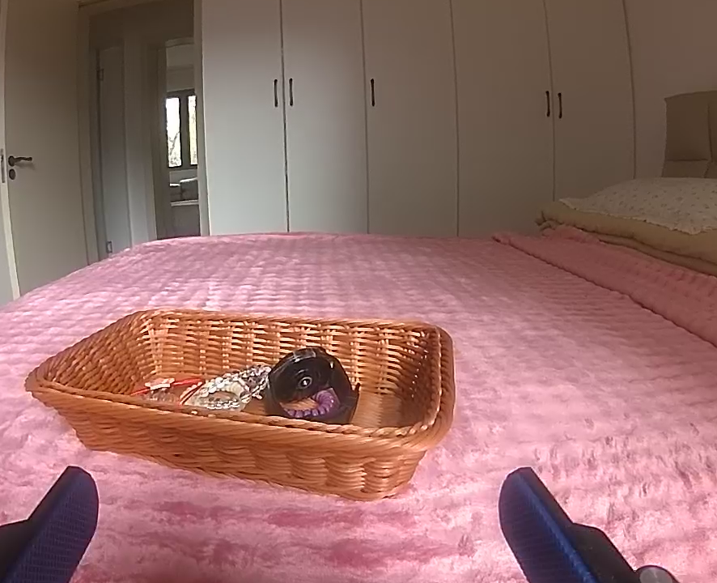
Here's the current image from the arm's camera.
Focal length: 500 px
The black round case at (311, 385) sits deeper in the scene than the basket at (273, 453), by 83 millimetres.
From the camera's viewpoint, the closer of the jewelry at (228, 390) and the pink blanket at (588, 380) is the jewelry.
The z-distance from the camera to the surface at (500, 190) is 2215 millimetres.
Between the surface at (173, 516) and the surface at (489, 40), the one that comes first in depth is the surface at (173, 516).
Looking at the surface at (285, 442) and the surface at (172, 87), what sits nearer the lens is the surface at (285, 442).
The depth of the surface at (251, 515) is 259 millimetres.
